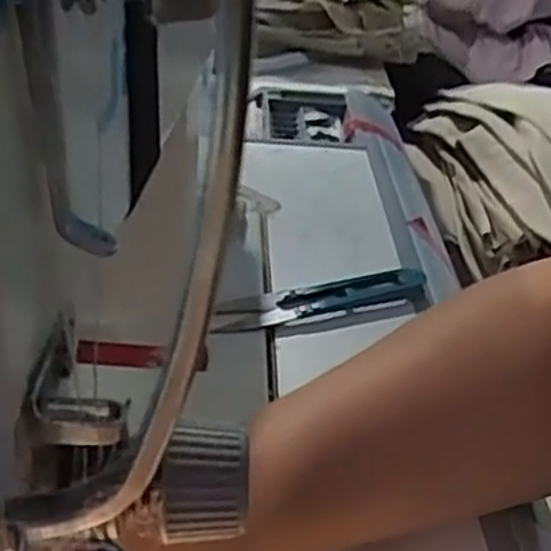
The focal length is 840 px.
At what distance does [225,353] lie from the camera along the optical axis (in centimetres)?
39.6

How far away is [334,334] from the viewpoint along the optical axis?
1.357 feet

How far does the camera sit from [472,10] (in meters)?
1.289

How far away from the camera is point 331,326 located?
1.365 ft

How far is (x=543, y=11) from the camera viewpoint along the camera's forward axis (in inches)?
50.34
